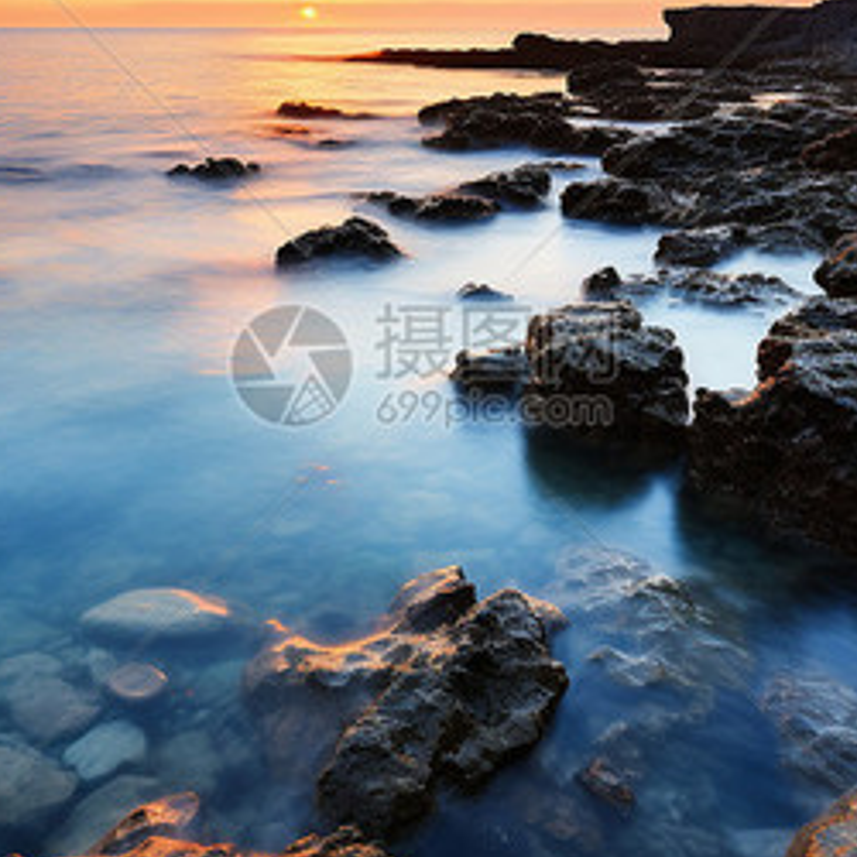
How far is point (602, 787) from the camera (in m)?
3.208
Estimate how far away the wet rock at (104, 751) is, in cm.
343.6
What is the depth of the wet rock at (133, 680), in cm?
380.8
